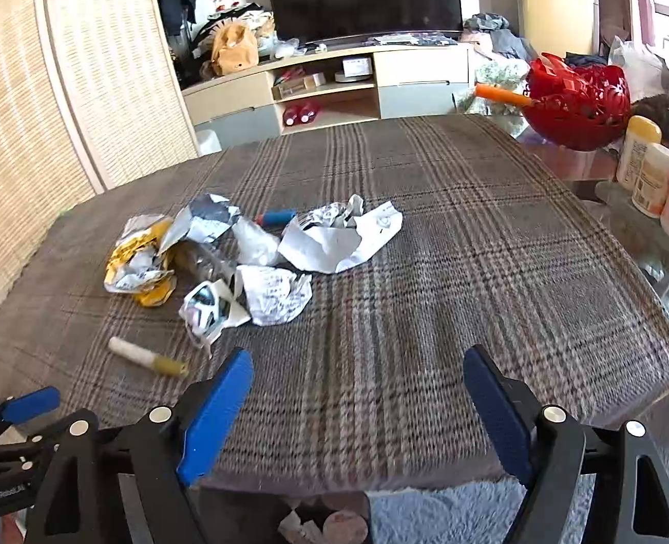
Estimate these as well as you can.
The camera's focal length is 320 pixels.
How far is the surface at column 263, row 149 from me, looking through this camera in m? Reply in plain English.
In camera coordinates, the surface at column 263, row 149 has a depth of 0.500 m.
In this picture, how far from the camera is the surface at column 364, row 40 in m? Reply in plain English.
The surface at column 364, row 40 sits 1.360 m from the camera.
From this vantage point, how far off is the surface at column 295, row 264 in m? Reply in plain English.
The surface at column 295, row 264 lies at roughly 0.250 m from the camera.
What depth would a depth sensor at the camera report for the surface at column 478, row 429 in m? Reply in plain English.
From where the picture was taken, the surface at column 478, row 429 is about 0.145 m away.
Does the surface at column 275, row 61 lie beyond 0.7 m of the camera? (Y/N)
Y
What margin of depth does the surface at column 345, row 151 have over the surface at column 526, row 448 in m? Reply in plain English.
From the camera, the surface at column 345, row 151 is more distant than the surface at column 526, row 448 by 0.372 m.
